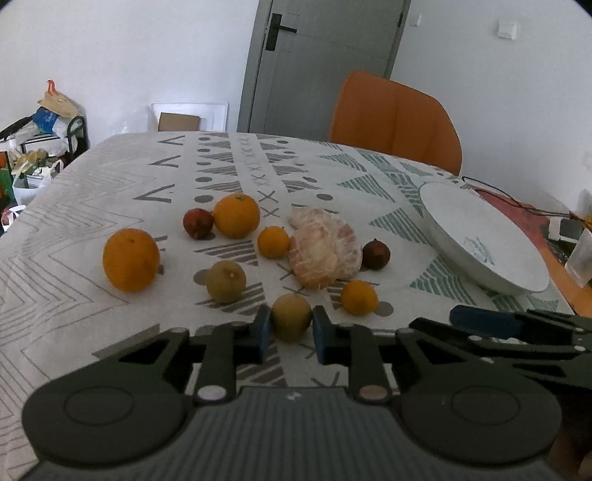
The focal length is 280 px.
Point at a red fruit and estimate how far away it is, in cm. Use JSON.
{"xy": [198, 221], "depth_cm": 21.0}
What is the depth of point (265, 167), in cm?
34.0
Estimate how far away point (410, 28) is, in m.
1.19
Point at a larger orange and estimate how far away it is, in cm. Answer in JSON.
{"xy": [130, 252], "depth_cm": 15.0}
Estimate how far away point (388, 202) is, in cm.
33.1
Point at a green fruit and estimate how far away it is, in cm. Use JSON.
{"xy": [225, 279], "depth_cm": 16.8}
